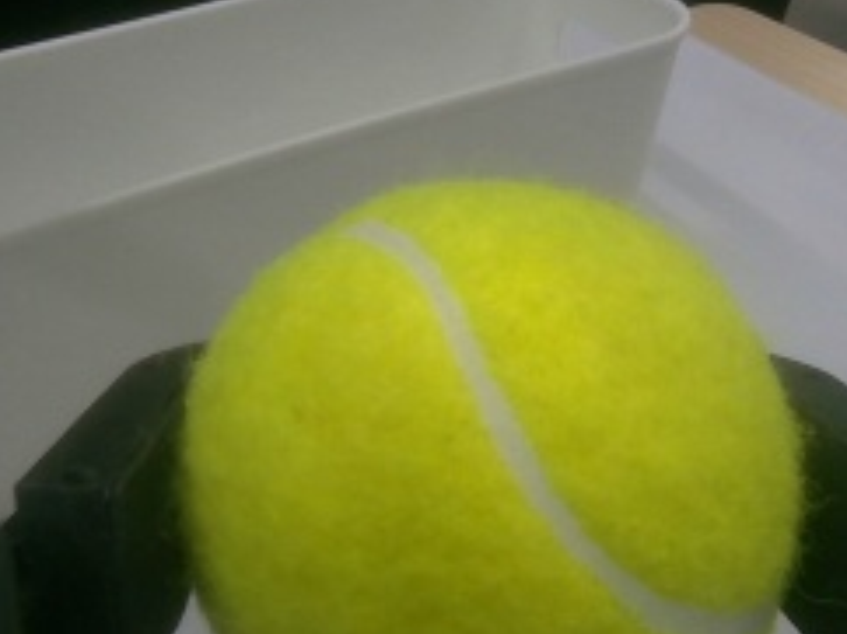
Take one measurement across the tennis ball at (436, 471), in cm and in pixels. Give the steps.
Physical span ≈ 5.0 cm
Endpoints: (183, 471), (796, 471)
Span in pixels = 796 - 183 = 613 px
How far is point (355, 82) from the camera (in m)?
0.274
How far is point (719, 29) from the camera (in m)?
0.478
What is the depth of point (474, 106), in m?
0.193
